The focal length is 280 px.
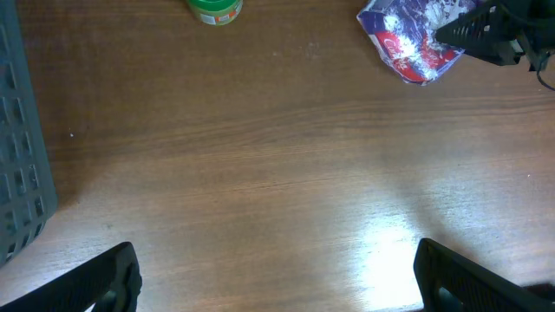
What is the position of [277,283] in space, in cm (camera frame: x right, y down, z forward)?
(-0.2, 19.1, 42.2)

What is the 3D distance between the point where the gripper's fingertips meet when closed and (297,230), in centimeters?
32.7

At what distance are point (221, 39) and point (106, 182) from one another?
0.783ft

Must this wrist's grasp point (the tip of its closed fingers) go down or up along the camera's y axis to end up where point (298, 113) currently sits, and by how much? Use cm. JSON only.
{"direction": "up", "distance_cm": 9.2}

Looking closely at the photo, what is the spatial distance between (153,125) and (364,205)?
1.040 ft

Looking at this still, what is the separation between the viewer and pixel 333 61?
0.381 meters

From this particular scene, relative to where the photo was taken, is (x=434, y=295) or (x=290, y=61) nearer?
(x=434, y=295)

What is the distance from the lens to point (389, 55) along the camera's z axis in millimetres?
356

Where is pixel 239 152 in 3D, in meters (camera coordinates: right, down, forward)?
(-0.054, -0.005, 0.383)

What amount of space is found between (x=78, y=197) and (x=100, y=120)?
10.5 centimetres

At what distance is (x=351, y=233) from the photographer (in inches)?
16.74

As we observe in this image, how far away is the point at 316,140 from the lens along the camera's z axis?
39.5 centimetres

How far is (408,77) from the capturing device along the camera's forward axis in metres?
0.369

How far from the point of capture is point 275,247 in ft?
1.352

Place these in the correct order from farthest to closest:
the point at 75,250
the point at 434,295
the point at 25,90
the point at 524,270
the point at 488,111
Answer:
1. the point at 524,270
2. the point at 488,111
3. the point at 75,250
4. the point at 25,90
5. the point at 434,295

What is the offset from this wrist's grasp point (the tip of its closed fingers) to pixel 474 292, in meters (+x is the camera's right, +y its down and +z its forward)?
(0.049, 0.000, -0.027)

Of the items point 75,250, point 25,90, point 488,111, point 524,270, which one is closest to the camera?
point 25,90

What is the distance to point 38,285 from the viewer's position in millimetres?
373

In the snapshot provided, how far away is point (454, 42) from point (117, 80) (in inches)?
16.28

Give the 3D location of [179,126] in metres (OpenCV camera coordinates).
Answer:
(-0.131, -0.039, 0.368)

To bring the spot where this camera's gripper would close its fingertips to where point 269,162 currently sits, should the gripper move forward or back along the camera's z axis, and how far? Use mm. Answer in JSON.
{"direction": "forward", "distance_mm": 296}

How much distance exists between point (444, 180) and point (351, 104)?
0.635 ft

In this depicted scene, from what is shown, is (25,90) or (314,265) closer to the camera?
(25,90)

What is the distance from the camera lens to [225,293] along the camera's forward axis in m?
0.412

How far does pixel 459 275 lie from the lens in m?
0.074

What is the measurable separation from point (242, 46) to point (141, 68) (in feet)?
0.424

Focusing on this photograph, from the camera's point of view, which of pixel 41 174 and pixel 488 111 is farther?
pixel 488 111
